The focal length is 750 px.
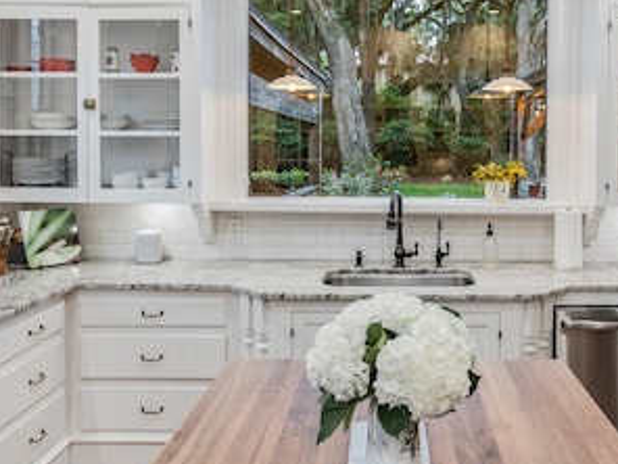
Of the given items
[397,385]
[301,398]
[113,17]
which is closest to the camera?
[397,385]

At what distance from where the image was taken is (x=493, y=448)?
5.56ft

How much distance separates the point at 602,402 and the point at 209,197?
2.13m

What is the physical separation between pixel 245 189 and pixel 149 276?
758mm

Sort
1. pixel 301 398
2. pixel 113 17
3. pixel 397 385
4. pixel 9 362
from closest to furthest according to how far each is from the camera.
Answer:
pixel 397 385
pixel 301 398
pixel 9 362
pixel 113 17

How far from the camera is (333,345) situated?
1.35 meters

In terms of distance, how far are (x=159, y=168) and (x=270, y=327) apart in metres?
1.03

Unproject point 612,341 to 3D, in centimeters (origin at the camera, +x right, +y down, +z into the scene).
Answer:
(136, 49, 327)

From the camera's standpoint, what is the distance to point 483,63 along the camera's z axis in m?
4.03

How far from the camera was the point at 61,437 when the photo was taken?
356 cm

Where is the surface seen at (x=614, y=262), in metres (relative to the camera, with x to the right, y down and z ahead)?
(1.63, 0.16, 3.87)

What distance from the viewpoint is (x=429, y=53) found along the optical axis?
13.3 ft

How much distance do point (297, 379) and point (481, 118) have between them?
238 cm

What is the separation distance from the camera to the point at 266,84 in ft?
13.6

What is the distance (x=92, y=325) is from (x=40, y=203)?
75 cm

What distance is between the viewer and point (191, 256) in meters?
4.11

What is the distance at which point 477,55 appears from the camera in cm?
403

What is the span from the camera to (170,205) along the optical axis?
402 cm

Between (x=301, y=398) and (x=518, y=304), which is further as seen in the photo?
(x=518, y=304)

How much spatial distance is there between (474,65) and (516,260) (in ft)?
3.60

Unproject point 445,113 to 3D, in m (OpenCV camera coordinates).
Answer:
(0.77, -0.66, 4.08)

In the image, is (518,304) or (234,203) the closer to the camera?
(518,304)
